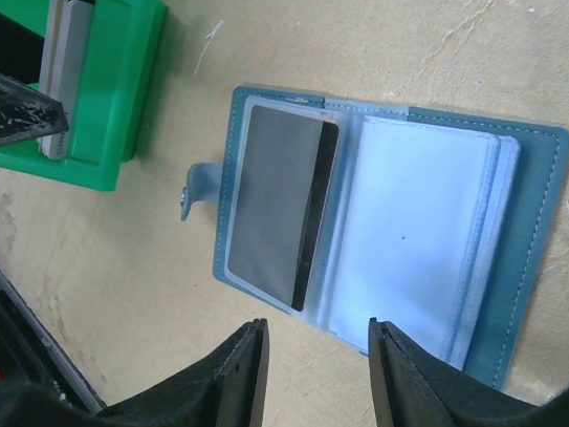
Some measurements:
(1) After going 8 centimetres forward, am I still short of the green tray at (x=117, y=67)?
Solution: Yes.
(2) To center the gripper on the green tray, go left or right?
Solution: Left.
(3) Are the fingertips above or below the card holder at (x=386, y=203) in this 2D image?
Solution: Below.
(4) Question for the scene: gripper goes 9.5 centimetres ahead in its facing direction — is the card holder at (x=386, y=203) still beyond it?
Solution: No.
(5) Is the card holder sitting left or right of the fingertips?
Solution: Right.
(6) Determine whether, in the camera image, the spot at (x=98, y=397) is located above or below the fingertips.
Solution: Below.
